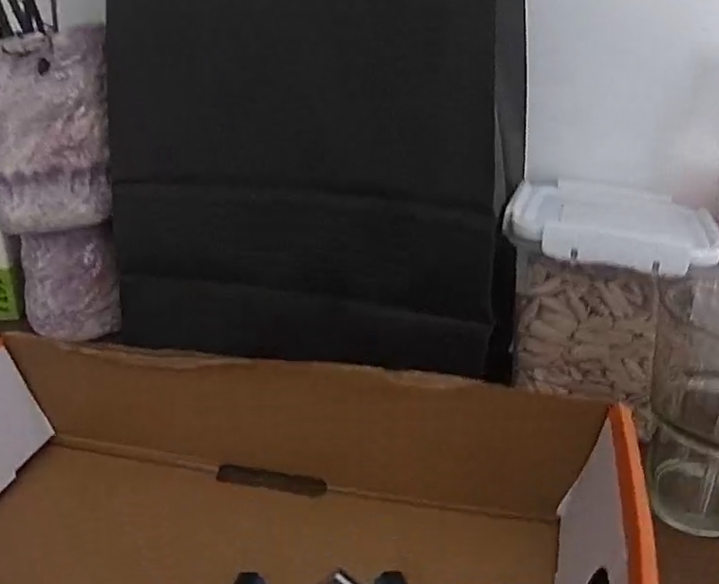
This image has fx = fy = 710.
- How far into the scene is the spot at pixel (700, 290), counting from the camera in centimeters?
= 33.8
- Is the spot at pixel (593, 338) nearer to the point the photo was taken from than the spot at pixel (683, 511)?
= nope
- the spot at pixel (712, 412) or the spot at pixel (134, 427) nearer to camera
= spot at pixel (712, 412)
